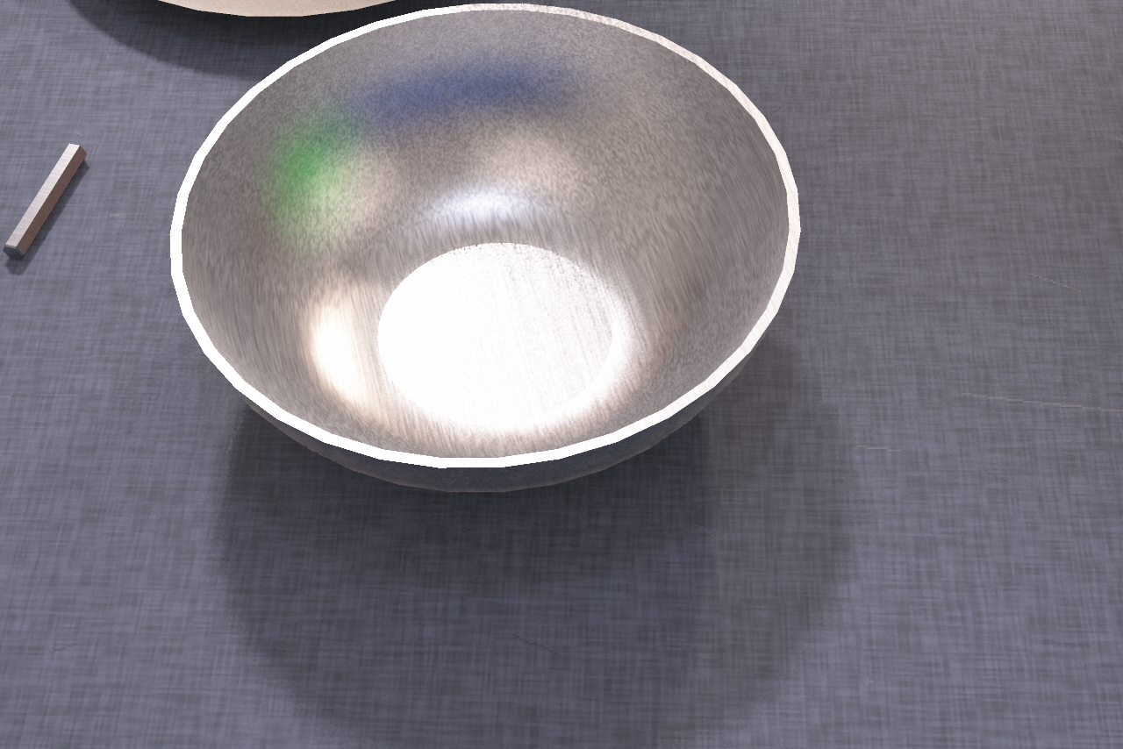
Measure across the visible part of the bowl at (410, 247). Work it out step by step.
Real size ≈ 16.9 cm
Edge pixels: (170, 247), (797, 247)
Apparent size = 797 − 170 = 627 px
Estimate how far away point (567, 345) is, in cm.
55.9
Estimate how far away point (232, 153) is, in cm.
55.1
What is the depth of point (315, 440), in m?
0.480
